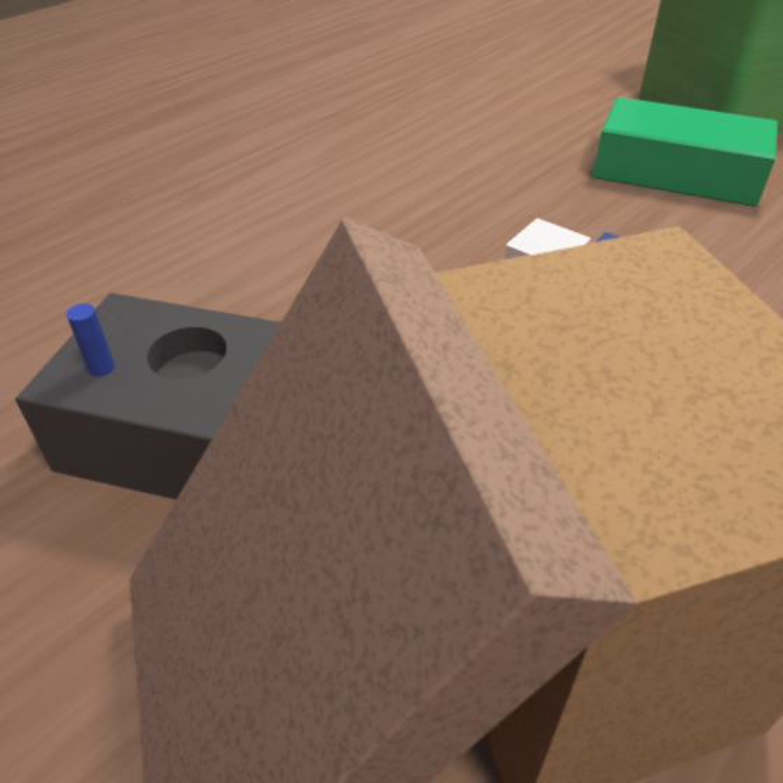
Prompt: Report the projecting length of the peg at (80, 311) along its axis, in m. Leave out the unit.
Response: 0.021

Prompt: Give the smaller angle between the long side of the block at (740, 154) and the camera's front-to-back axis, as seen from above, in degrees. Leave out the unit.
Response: 68

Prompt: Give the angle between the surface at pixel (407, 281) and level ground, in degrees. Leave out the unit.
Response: 33

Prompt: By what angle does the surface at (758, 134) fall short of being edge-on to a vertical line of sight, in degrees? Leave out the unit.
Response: 90

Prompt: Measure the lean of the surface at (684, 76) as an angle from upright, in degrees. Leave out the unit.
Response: 0

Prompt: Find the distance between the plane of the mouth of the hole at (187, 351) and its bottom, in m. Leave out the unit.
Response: 0.010

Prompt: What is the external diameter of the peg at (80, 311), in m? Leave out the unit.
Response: 0.007

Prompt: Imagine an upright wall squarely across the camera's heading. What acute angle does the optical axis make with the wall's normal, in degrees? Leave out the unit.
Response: 44

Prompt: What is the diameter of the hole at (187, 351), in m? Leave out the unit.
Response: 0.023

